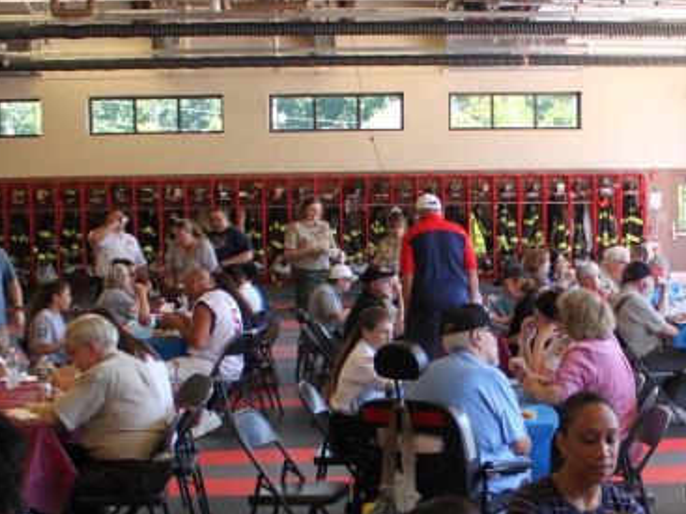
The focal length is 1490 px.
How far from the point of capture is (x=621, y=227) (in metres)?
25.2

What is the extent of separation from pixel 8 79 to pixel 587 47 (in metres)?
9.69

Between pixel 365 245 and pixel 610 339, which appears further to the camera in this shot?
pixel 365 245

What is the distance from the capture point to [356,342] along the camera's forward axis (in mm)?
8134

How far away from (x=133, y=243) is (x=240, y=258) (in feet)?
12.4

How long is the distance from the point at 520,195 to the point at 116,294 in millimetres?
14195

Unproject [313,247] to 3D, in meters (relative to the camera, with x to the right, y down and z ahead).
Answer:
(-0.29, -0.09, 15.71)

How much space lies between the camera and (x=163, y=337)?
11.7m

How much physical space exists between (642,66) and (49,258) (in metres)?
10.3

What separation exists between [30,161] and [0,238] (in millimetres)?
1423

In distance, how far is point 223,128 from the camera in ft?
85.2

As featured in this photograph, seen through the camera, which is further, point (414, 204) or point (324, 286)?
point (414, 204)

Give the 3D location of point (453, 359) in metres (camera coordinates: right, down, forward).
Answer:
(0.49, 0.45, 6.61)

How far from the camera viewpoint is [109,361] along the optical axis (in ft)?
24.4

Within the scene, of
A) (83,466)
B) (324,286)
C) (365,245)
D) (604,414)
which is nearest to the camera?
(604,414)

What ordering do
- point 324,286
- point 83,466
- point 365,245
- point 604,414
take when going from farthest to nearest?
point 365,245, point 324,286, point 83,466, point 604,414

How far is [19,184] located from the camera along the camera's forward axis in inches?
1035

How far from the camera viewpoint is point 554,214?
83.4 ft

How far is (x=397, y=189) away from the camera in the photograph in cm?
2561

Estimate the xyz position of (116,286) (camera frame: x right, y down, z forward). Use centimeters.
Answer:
(-199, 28, 1380)

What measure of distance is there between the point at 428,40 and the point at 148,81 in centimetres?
477

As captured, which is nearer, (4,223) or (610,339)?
(610,339)

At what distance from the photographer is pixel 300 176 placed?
2582cm
